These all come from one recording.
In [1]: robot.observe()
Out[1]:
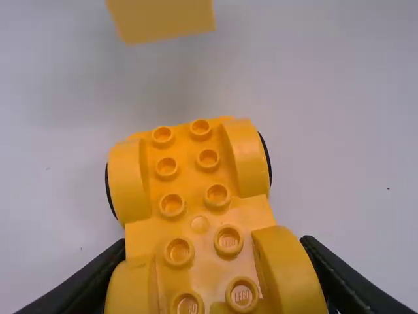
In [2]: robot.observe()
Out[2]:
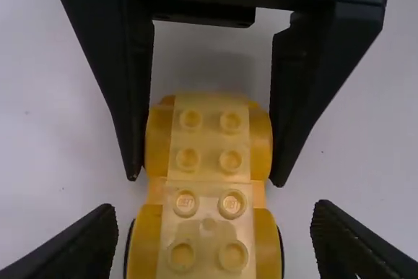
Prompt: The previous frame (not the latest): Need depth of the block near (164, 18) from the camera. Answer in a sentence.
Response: That's 0.083 metres.

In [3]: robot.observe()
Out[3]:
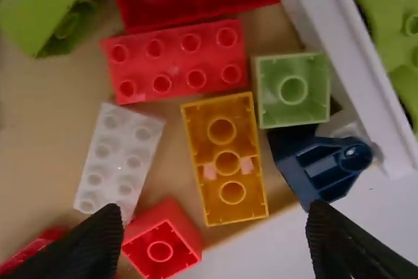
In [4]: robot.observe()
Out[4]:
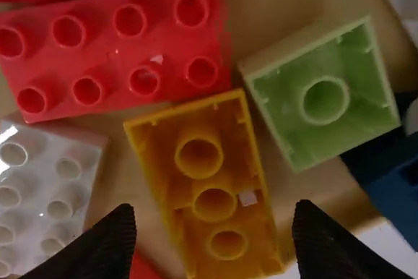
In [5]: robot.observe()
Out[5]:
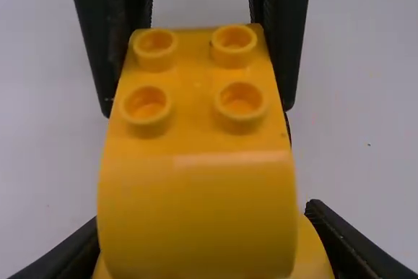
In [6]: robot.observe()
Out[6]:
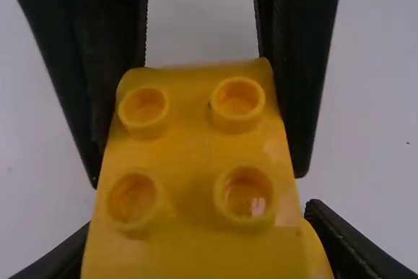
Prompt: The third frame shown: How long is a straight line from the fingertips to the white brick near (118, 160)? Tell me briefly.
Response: Roughly 0.071 metres.

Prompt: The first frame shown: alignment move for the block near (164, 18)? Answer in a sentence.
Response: The move is 0.017 metres left and 0.078 metres up.

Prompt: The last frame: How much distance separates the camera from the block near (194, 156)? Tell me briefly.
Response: Somewhere near 0.056 metres.

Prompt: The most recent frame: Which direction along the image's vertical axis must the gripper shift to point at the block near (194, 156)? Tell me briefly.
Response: Up from the camera's view.

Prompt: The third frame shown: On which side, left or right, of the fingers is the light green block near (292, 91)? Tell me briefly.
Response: Easy: right.

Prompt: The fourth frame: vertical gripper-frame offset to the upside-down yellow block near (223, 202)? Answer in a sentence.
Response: Moving 0.009 metres up aligns it.

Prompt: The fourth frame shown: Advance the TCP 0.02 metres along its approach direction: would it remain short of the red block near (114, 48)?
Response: nope

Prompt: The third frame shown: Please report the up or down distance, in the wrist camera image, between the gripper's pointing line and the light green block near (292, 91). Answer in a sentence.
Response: I'd say 0.026 metres up.

